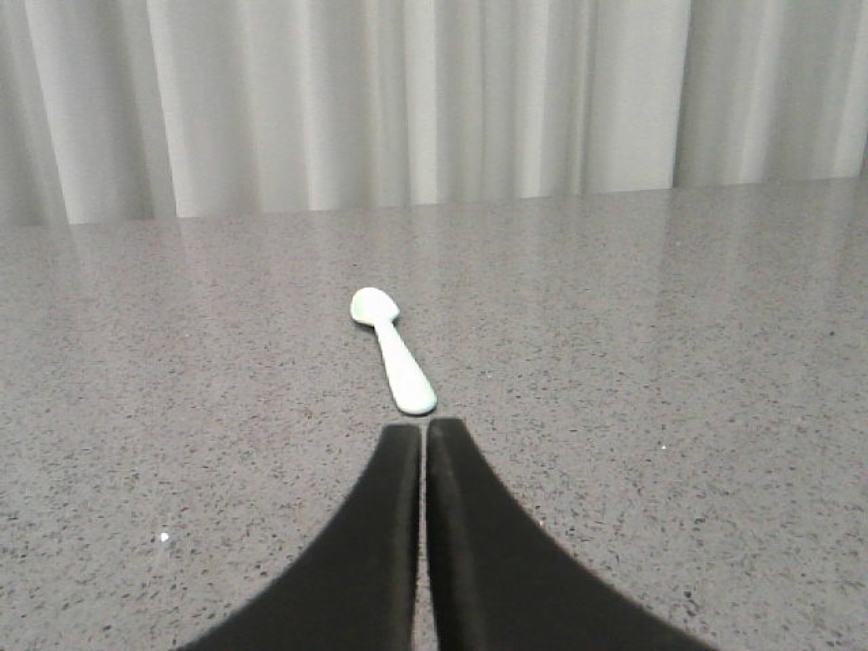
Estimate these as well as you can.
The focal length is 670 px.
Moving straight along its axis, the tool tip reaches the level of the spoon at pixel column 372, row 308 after 322 millimeters.
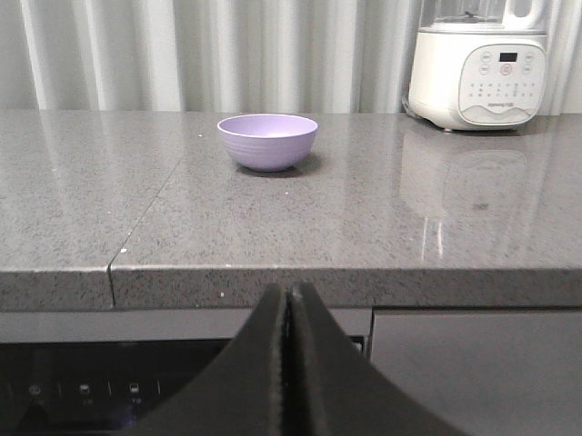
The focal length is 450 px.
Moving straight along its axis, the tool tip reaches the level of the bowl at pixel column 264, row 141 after 430 millimeters.
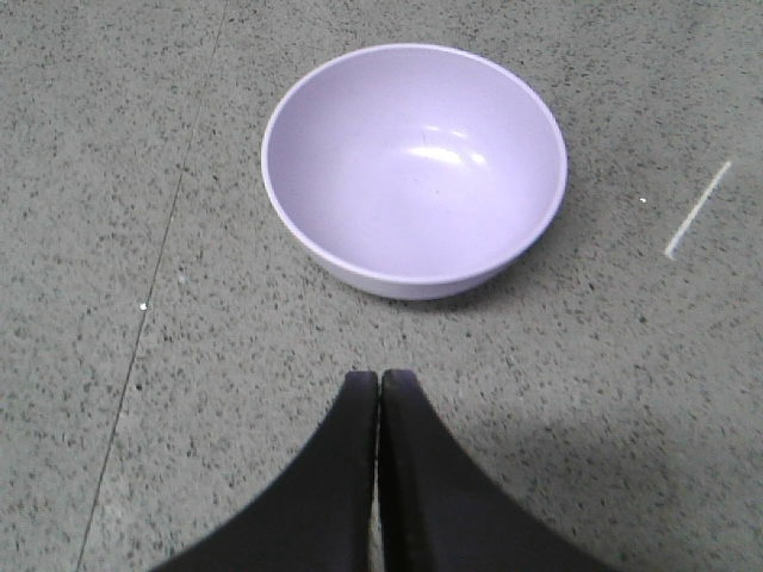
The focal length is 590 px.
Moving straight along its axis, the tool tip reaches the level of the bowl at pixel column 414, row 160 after 211 millimeters.
